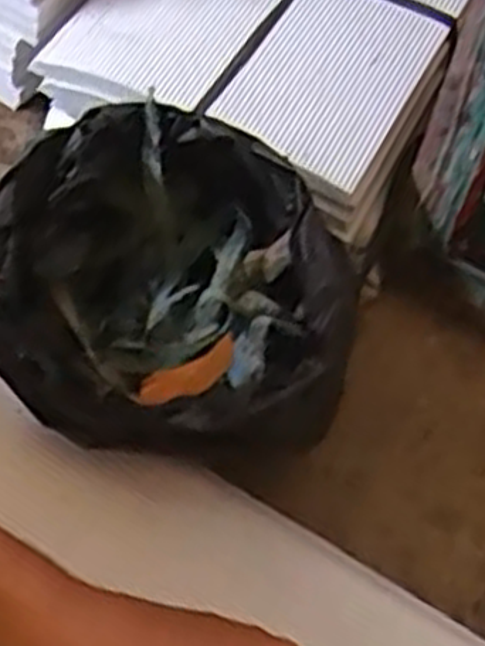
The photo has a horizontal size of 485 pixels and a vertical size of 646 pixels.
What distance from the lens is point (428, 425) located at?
1.724ft

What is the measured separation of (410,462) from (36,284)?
0.20 metres

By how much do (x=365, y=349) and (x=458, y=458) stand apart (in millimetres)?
75

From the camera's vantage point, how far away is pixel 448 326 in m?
0.56

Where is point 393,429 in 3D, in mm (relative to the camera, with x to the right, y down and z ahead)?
(75, 52, 524)

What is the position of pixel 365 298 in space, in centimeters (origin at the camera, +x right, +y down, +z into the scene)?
(6.8, -1.5, 57.4)

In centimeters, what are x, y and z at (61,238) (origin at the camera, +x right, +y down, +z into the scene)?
(-8.4, -3.9, 47.1)

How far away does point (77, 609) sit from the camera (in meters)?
0.36

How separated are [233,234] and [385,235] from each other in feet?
0.30

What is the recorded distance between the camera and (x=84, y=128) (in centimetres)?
47.4

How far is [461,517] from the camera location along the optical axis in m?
0.51

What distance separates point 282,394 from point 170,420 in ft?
0.17

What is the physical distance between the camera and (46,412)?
0.46 m

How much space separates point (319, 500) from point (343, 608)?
5.5 cm

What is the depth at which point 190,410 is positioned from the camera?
44.6cm

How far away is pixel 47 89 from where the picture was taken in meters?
0.56

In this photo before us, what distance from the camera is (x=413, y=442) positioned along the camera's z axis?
0.52m
